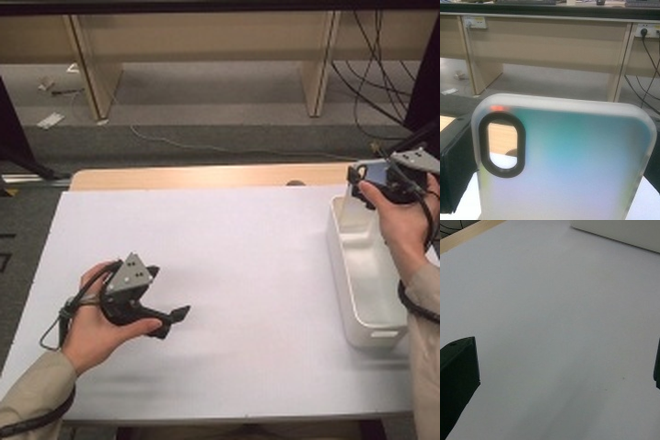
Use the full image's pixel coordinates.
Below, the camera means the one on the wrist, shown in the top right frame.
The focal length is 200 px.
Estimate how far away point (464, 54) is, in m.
1.632
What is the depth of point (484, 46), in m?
1.562
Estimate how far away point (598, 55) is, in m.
1.406
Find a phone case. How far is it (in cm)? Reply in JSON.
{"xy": [563, 160], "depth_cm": 8.1}
